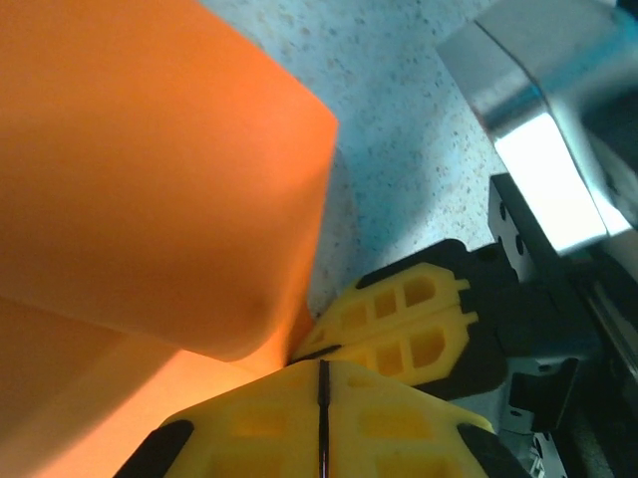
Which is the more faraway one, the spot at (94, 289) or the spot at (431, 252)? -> spot at (431, 252)
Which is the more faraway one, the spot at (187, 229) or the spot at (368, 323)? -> spot at (368, 323)
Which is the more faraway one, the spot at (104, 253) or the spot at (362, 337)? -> spot at (362, 337)
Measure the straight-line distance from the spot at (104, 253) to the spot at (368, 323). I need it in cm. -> 7.7
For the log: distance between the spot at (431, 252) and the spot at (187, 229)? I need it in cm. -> 7.6
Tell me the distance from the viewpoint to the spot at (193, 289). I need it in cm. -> 9.2
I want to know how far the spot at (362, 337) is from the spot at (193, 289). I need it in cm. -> 5.3
